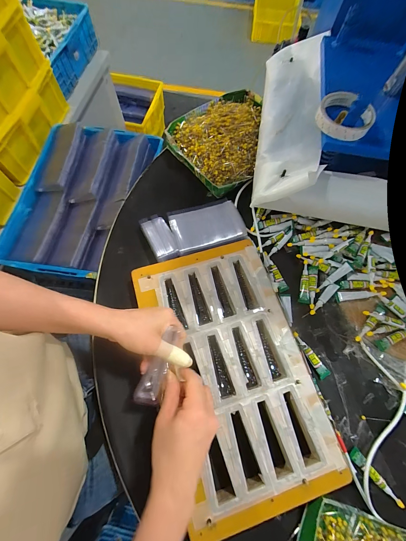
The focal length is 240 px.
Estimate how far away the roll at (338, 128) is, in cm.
39.0
